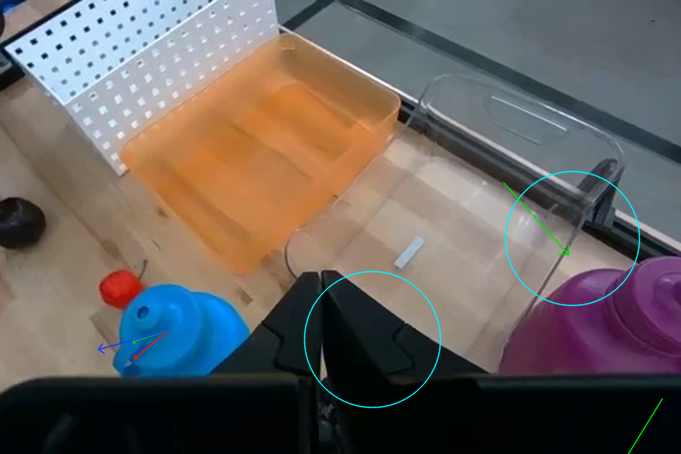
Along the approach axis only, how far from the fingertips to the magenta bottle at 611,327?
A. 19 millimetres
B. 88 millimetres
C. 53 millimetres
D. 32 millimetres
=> B
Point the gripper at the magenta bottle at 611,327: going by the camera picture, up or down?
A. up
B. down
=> B
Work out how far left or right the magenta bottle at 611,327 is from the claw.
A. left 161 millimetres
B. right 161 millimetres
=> B
